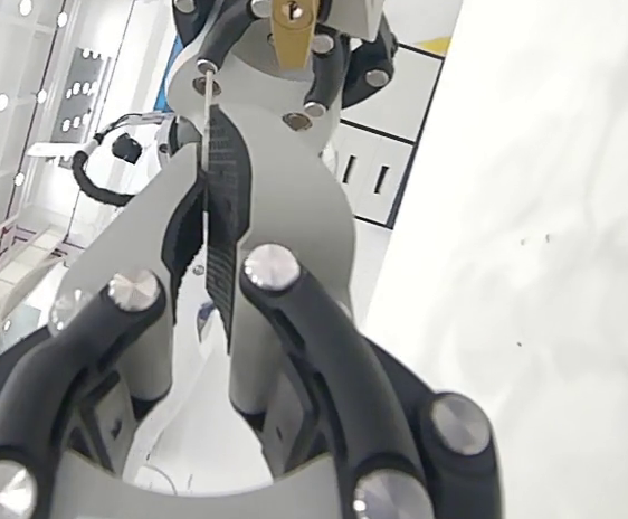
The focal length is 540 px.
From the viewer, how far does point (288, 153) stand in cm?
10.7

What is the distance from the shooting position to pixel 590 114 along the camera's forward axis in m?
0.332

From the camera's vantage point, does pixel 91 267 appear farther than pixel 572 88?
No

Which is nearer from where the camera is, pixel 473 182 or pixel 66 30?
pixel 473 182

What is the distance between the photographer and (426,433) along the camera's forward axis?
8.0 centimetres

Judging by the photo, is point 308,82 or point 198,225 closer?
point 198,225

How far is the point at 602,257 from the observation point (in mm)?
310

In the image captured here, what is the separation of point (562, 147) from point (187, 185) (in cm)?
30.1

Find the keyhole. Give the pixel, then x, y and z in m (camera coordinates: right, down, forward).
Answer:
(291,10), at (-0.004, -0.070, 0.147)

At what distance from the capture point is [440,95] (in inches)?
20.76

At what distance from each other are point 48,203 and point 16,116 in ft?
3.727

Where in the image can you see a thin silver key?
(206, 125)

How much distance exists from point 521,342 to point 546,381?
0.031 metres

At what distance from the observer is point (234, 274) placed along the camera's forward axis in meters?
0.107

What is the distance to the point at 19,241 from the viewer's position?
608.4 cm

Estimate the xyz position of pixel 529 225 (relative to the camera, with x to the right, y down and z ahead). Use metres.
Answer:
(0.130, -0.023, 0.374)

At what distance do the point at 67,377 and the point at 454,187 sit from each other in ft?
1.420

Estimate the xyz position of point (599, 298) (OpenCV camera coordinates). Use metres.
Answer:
(0.136, 0.016, 0.308)

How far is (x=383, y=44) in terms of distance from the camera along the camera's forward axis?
0.193 metres
